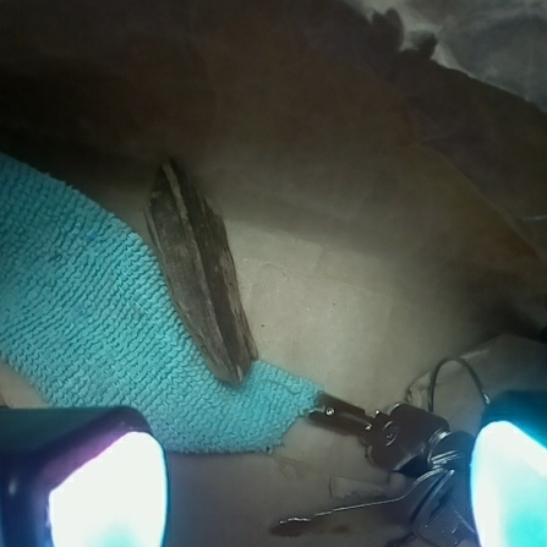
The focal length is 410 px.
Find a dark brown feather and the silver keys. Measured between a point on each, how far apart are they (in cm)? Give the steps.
Dark brown feather: pixel (202, 275), depth ≈ 11.8 cm
Silver keys: pixel (410, 464), depth ≈ 13.7 cm
Difference across the image ≈ 9.2 cm
Depth difference = 13.7 - 11.8 = 1.9 cm
Total distance = √(difference across the image² + depth difference²) = √(9.2² + 1.9²) = 9.4 cm
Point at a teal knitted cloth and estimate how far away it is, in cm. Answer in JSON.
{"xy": [74, 310], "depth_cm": 11.1}
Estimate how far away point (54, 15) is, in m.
0.077
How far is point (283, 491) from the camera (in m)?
0.128
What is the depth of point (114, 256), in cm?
11.3
